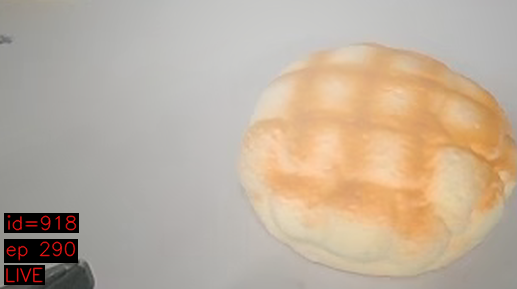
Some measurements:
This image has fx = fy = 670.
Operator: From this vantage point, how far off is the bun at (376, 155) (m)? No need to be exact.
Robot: About 0.20 m
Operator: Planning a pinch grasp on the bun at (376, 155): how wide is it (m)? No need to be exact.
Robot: About 0.09 m
